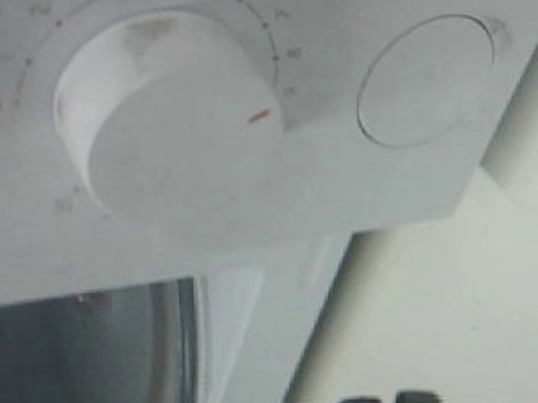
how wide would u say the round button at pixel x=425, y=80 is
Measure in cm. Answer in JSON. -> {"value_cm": 3.1}
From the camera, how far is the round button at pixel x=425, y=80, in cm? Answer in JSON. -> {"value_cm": 17.5}
